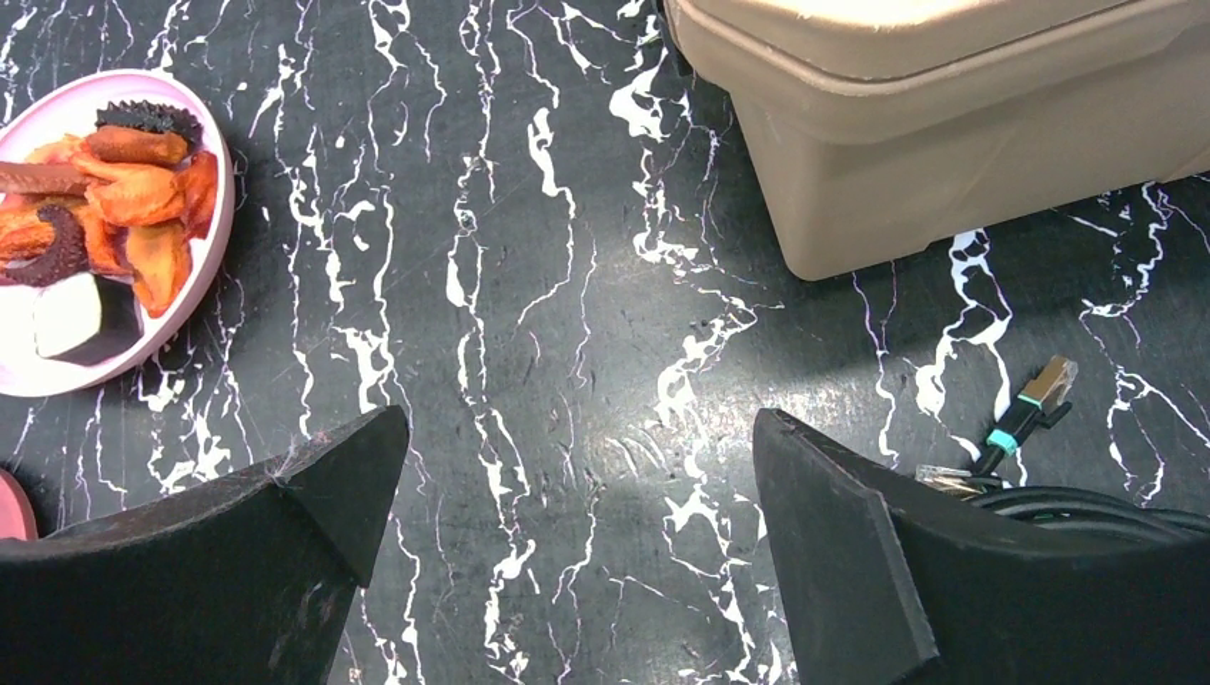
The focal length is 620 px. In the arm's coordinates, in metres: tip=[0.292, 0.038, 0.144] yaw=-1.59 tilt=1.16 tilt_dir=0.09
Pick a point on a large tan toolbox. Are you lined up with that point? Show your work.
Large tan toolbox: at (943, 114)
Going straight down, the gripper lands at: (659, 467)
Error right in the picture ≈ 0.083 m
Error up in the picture ≈ 0.052 m
Picture right, in the arm's axes = (cos(yaw), sin(yaw)) = (cos(-1.59), sin(-1.59)) = (-0.019, -1.000)
Picture up, in the arm's axes = (-sin(yaw), cos(yaw)) = (1.000, -0.019)
Move = error right × picture right + error up × picture up = 0.083 × (-0.019, -1.000) + 0.052 × (1.000, -0.019) = (0.050, -0.084) m
New position = tip + move = (0.292, 0.038) + (0.050, -0.084) = (0.342, -0.046) m
Length of the move = √(0.050² + (-0.084)²) = 0.098 m
Lined up (within 0.02 m)? 0.098 ≥ 0.02, so no
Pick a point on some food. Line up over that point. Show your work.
Food: at (86, 310)
Going straight down, the gripper lands at: (659, 467)
Error right in the picture ≈ -0.300 m
Error up in the picture ≈ 0.089 m
Picture right, in the arm's axes = (cos(yaw), sin(yaw)) = (cos(-1.59), sin(-1.59)) = (-0.019, -1.000)
Picture up, in the arm's axes = (-sin(yaw), cos(yaw)) = (1.000, -0.019)
Move = error right × picture right + error up × picture up = -0.300 × (-0.019, -1.000) + 0.089 × (1.000, -0.019) = (0.095, 0.298) m
New position = tip + move = (0.292, 0.038) + (0.095, 0.298) = (0.387, 0.336) m
Length of the move = √(0.095² + 0.298²) = 0.313 m
Lined up already (within 0.02 m)? 0.313 ≥ 0.02, so no
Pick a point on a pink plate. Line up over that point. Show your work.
Pink plate: at (36, 377)
Going straight down, the gripper lands at: (659, 467)
Error right in the picture ≈ -0.343 m
Error up in the picture ≈ 0.057 m
Picture right, in the arm's axes = (cos(yaw), sin(yaw)) = (cos(-1.59), sin(-1.59)) = (-0.019, -1.000)
Picture up, in the arm's axes = (-sin(yaw), cos(yaw)) = (1.000, -0.019)
Move = error right × picture right + error up × picture up = -0.343 × (-0.019, -1.000) + 0.057 × (1.000, -0.019) = (0.064, 0.342) m
New position = tip + move = (0.292, 0.038) + (0.064, 0.342) = (0.356, 0.380) m
Length of the move = √(0.064² + 0.342²) = 0.348 m
Lined up already (within 0.02 m)? 0.348 ≥ 0.02, so no
